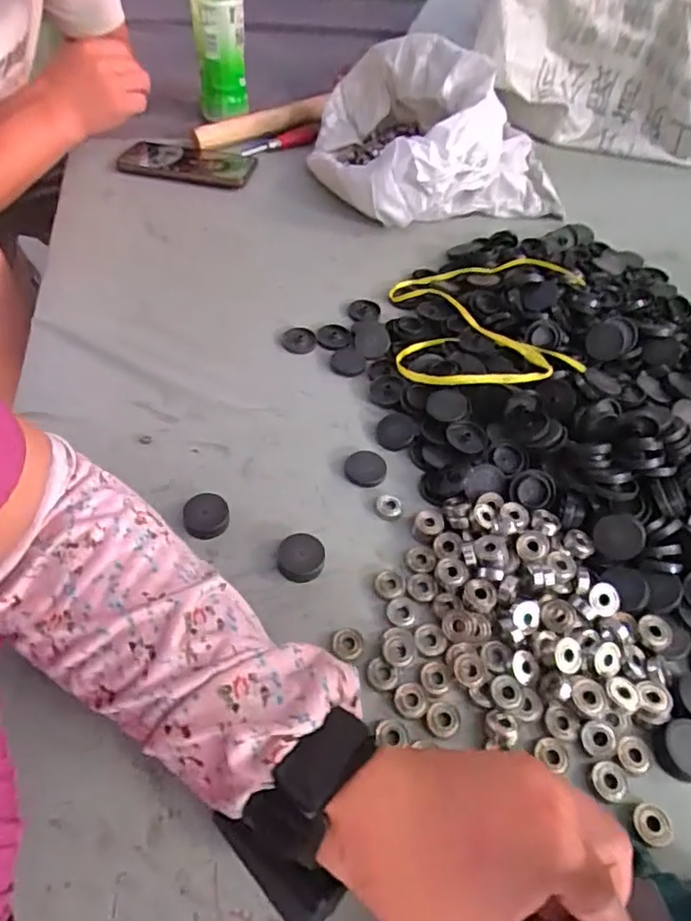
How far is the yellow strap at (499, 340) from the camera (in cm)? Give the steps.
Edge pixels: (389, 302), (584, 282)
Physical size: about 18.8 cm
Apparent size = sqrt((584 - 389)^2 + (302 - 282)^2) = 196 px
Focal length: about 590 px
Depth = focal length * physical size / apparent size = 590 * 18.8 / 196 = 56.6 cm
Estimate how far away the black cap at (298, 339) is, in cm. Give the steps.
Edge pixels: (279, 341), (316, 341)
Physical size: about 3.7 cm
Apparent size = 316 - 279 = 37 px
Depth = focal length * physical size / apparent size = 590 * 3.7 / 37 = 59.0 cm
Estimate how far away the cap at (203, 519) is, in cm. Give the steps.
Edge pixels: (182, 516), (229, 516)
Physical size: about 3.6 cm
Apparent size = 229 - 182 = 47 px
Depth = focal length * physical size / apparent size = 590 * 3.6 / 47 = 45.2 cm
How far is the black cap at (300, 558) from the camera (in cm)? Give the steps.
Edge pixels: (300, 533), (300, 583)
Physical size: about 3.6 cm
Apparent size = 583 - 533 = 50 px
Depth = focal length * physical size / apparent size = 590 * 3.6 / 50 = 42.5 cm
